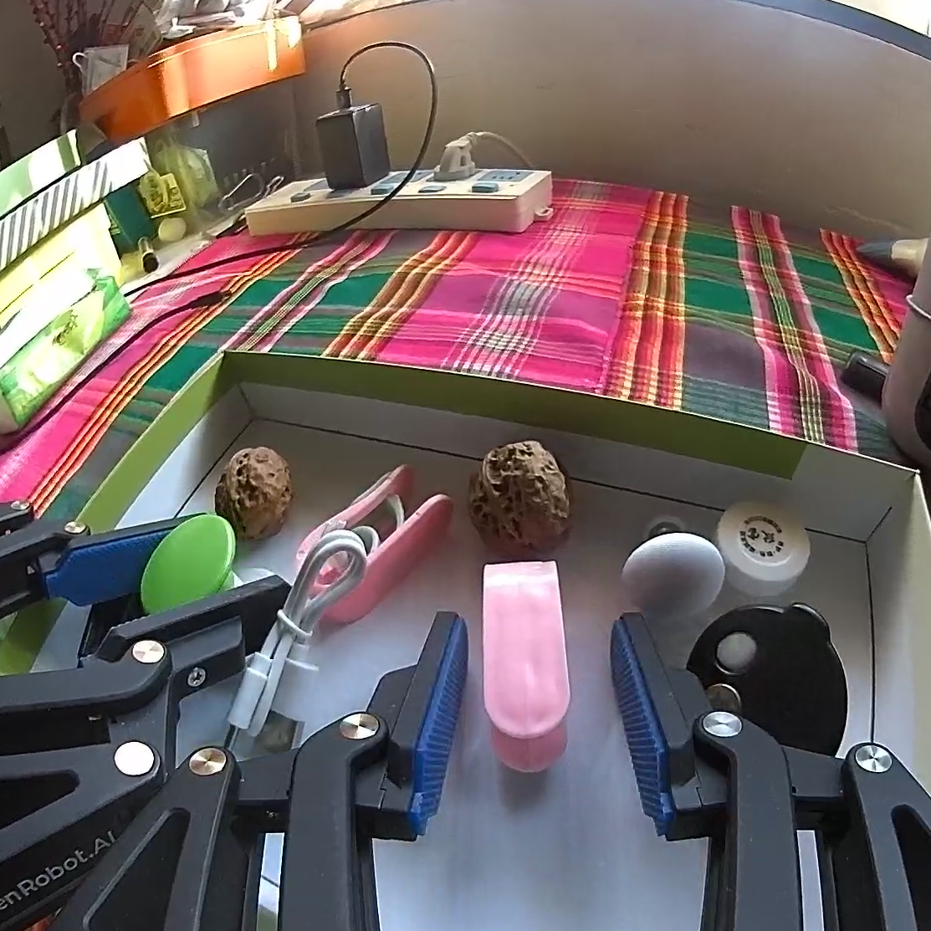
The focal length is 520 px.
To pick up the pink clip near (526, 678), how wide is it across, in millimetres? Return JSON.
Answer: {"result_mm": 17}
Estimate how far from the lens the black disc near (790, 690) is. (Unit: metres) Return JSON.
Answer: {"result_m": 0.092}
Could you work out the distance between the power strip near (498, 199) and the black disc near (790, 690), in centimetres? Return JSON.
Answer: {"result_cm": 31.3}
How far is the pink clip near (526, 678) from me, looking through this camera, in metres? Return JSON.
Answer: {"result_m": 0.100}
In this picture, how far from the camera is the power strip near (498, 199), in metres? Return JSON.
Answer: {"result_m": 0.290}
